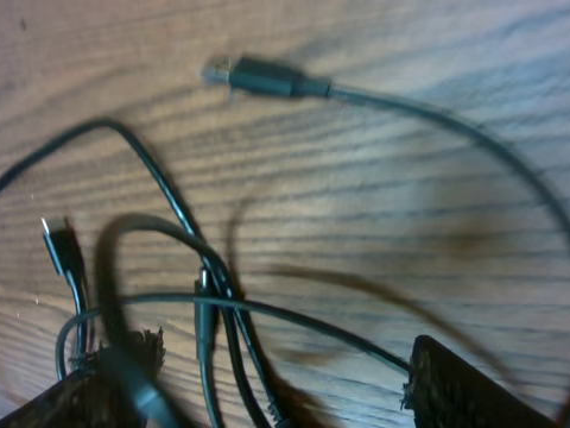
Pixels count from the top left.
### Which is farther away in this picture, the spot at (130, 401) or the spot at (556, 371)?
The spot at (556, 371) is farther.

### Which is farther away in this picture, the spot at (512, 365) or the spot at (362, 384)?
The spot at (362, 384) is farther.

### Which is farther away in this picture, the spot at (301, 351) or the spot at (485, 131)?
The spot at (301, 351) is farther.

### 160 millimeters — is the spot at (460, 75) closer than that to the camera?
yes

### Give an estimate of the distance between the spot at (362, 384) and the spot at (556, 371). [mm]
Estimated: 64 millimeters.

